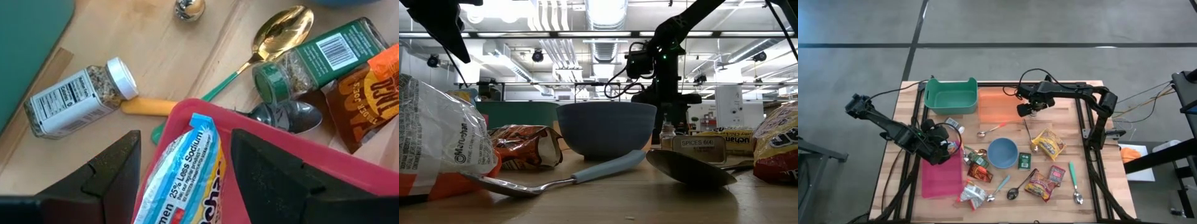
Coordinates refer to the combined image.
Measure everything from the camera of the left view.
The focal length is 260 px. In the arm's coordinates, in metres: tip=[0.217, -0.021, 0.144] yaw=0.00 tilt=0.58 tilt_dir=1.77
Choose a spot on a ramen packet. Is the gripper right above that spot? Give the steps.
Ramen packet: at (179, 180)
Going straight down, the gripper lands at: (190, 143)
Offset right in the picture ≈ -0.007 m
Offset up in the picture ≈ -0.022 m
Picture right, in the arm's axes = (cos(yaw), sin(yaw)) = (cos(0.00), sin(0.00)) = (1.000, 0.000)
Picture up, in the arm's axes = (-sin(yaw), cos(yaw)) = (0.000, 1.000)
Move = offset right × picture right + offset up × picture up = -0.007 × (1.000, 0.000) + (-0.022) × (0.000, 1.000) = (-0.007, -0.022) m
New position = tip + move = (0.217, -0.021) + (-0.007, -0.022) = (0.210, -0.043) m
Distance to move = √((-0.007)² + (-0.022)²) = 0.023 m
Lined up (within 0.02 m)? 0.023 ≥ 0.02, so no
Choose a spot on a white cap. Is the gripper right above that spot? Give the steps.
White cap: at (122, 79)
Going straight down, the gripper lands at: (190, 143)
Offset right in the picture ≈ -0.065 m
Offset up in the picture ≈ 0.064 m
Picture right, in the arm's axes = (cos(yaw), sin(yaw)) = (cos(0.00), sin(0.00)) = (1.000, 0.000)
Picture up, in the arm's axes = (-sin(yaw), cos(yaw)) = (0.000, 1.000)
Move = offset right × picture right + offset up × picture up = -0.065 × (1.000, 0.000) + 0.064 × (0.000, 1.000) = (-0.065, 0.064) m
New position = tip + move = (0.217, -0.021) + (-0.065, 0.064) = (0.152, 0.043) m
Distance to move = √((-0.065)² + 0.064²) = 0.091 m
Lined up (within 0.02 m)? 0.091 ≥ 0.02, so no
